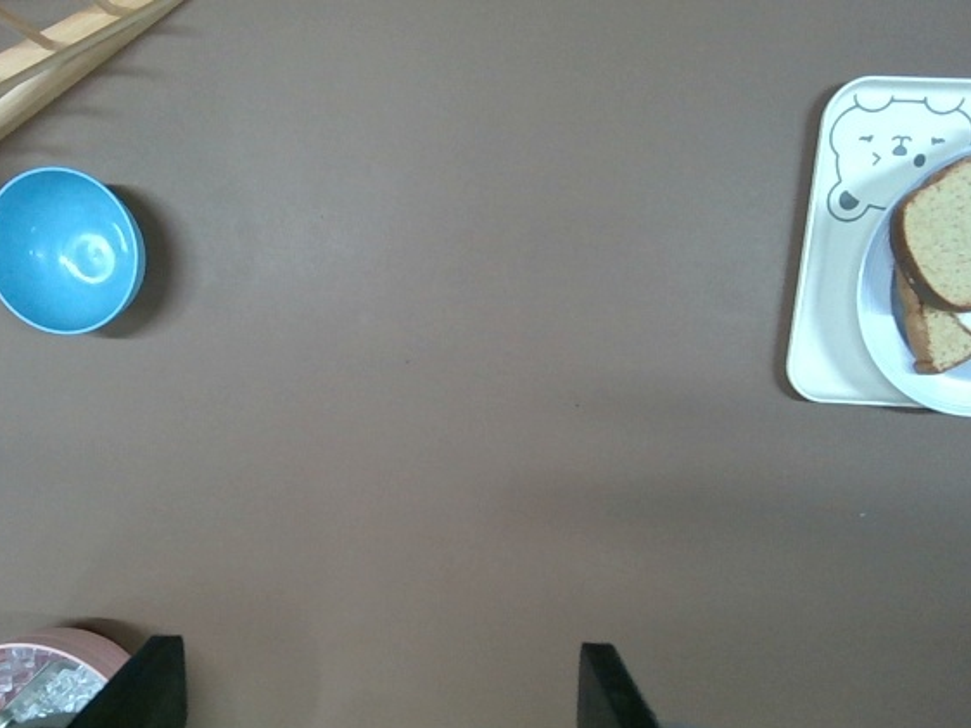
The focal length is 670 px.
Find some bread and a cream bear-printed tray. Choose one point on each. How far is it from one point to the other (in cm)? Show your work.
Bread: pixel (932, 220), depth ≈ 50.3 cm
Cream bear-printed tray: pixel (887, 128), depth ≈ 55.4 cm
Difference in the image plane ≈ 9.2 cm
Depth difference = 55.4 − 50.3 = 5.1 cm
Total distance = √(difference in the image plane² + depth difference²) = √(9.2² + 5.1²) = 10.5 cm
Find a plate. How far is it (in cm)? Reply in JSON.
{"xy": [944, 393], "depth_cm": 57.2}
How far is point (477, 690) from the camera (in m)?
0.660
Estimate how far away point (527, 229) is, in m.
0.583
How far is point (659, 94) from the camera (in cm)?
55.9
